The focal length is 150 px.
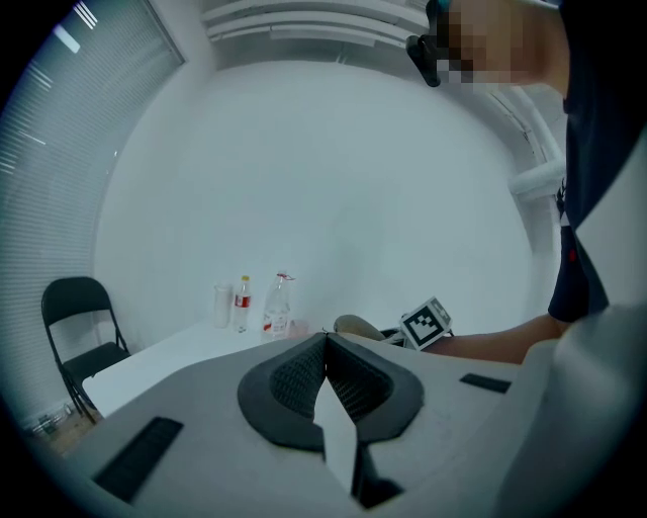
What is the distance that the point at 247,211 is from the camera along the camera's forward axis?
620 mm

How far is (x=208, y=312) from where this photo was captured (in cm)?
59.1

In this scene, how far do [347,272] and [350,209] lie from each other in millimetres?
275

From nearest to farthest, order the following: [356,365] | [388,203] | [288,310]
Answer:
[356,365] < [288,310] < [388,203]

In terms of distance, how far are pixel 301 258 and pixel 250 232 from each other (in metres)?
0.255

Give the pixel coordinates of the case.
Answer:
(356, 327)

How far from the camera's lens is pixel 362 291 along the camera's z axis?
644 mm

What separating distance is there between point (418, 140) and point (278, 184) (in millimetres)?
853

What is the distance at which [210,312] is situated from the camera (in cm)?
59.2

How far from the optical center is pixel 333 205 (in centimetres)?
64.6

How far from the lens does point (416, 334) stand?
10.89 inches

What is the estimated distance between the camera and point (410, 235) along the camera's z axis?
66.6 centimetres

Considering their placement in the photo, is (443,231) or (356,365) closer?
(356,365)

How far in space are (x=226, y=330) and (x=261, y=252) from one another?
378 millimetres

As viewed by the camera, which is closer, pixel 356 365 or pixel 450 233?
pixel 356 365

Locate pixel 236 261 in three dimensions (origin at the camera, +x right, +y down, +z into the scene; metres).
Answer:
(-0.387, 0.014, 0.610)

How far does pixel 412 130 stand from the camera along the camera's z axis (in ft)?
2.268

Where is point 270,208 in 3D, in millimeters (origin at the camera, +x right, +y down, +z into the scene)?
(-237, -216, 628)
